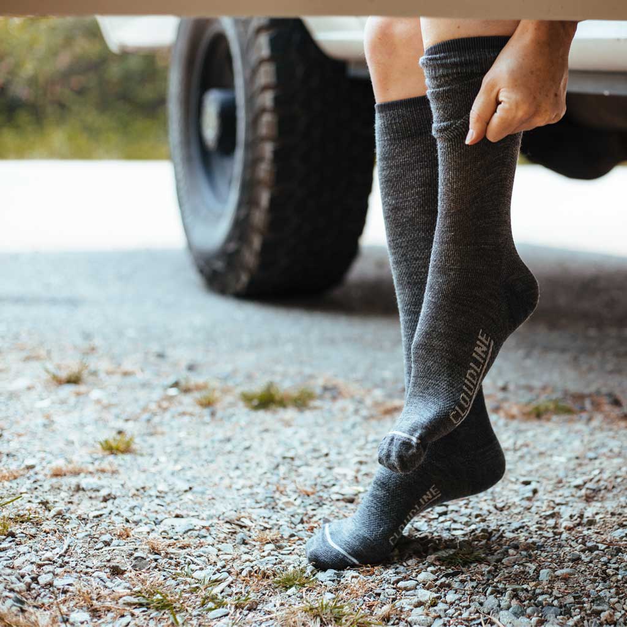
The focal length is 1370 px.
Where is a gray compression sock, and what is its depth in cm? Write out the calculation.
Location: (409, 270)
Opposite edges: (386, 556), (420, 97)
Apparent size = √((420 − 386)² + (556 − 97)²) = 460 px
Actual size ≈ 54.7 cm
Depth = focal length × actual size ÷ apparent size = 1370 × 54.7 ÷ 460 = 162.9 cm
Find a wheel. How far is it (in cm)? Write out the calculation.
Location: (267, 155)
Opposite edges: (243, 19), (294, 292)
Apparent size = √((294 − 243)² + (292 − 19)²) = 278 px
Actual size ≈ 59.8 cm
Depth = focal length × actual size ÷ apparent size = 1370 × 59.8 ÷ 278 = 294.7 cm
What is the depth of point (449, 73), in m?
1.473
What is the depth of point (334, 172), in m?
2.920
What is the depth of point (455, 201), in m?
1.502
